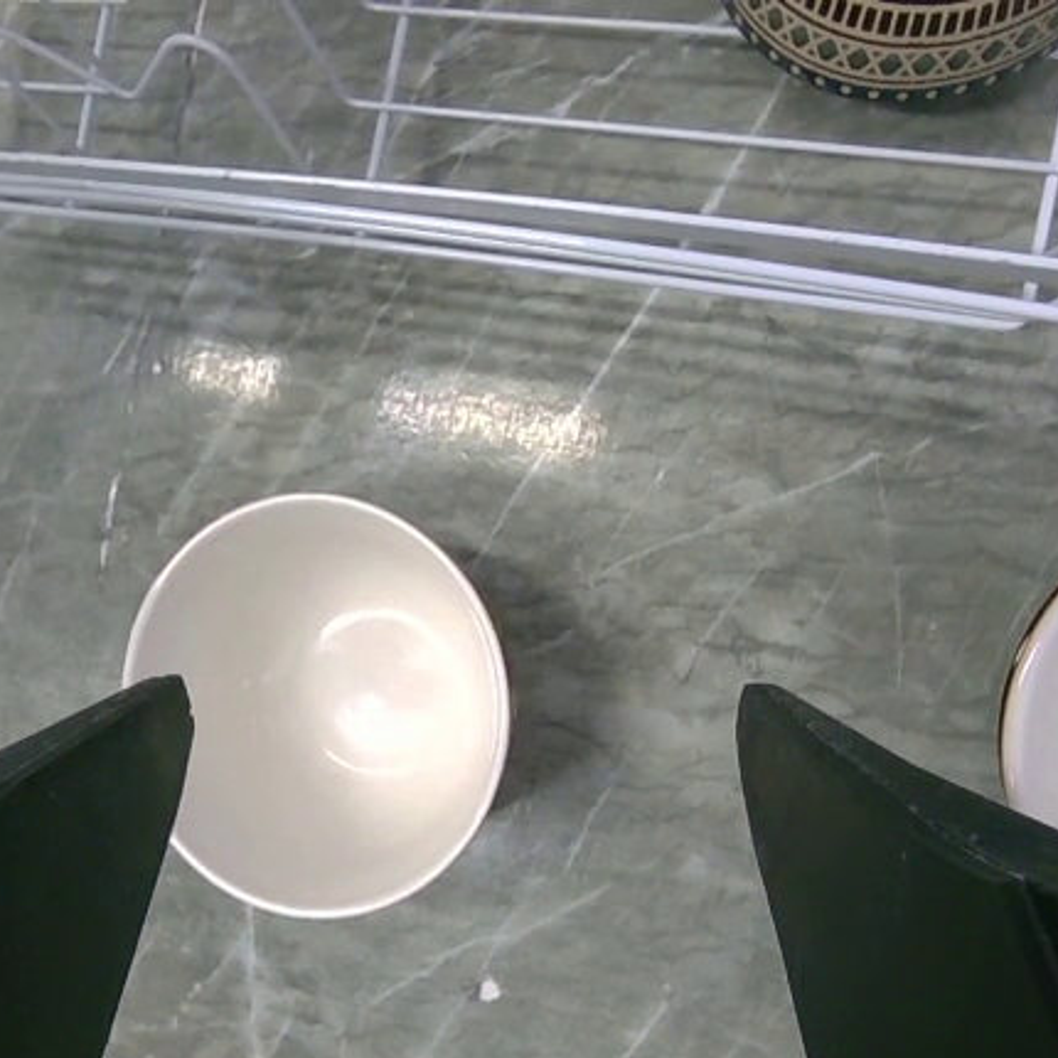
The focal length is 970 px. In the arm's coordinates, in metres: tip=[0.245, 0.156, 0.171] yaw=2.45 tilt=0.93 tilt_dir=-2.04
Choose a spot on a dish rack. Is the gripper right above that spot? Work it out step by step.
Dish rack: pixel (453, 134)
Where the gripper would land: (628, 653)
Offset right in the picture ≈ -0.056 m
Offset up in the picture ≈ 0.171 m
Picture right, in the arm's axes = (cos(yaw), sin(yaw)) = (cos(2.45), sin(2.45)) = (-0.770, 0.638)
Picture up, in the arm's axes = (-sin(yaw), cos(yaw)) = (-0.638, -0.770)
Move = offset right × picture right + offset up × picture up = -0.056 × (-0.770, 0.638) + 0.171 × (-0.638, -0.770) = (-0.066, -0.167) m
Goal = tip + move = (0.245, 0.156) + (-0.066, -0.167) = (0.179, -0.011) m
Length of the move = √((-0.066)² + (-0.167)²) = 0.180 m
Lined up (within 0.02 m)? 0.180 ≥ 0.02, so no
